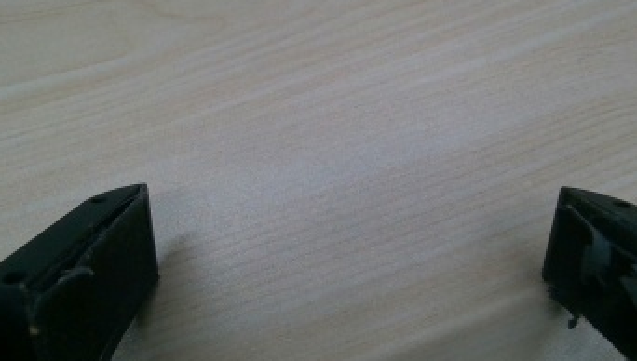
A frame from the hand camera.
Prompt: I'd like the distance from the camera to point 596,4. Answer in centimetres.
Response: 13.8 cm from the camera.

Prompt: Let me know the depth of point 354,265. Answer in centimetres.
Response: I'd say 9.9 cm.

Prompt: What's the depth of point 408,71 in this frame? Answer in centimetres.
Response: 12.5 cm or so.

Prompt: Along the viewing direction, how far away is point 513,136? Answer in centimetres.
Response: I'd say 11.5 cm.

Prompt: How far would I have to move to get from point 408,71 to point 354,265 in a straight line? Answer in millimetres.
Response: ~63 mm

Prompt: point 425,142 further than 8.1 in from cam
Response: No

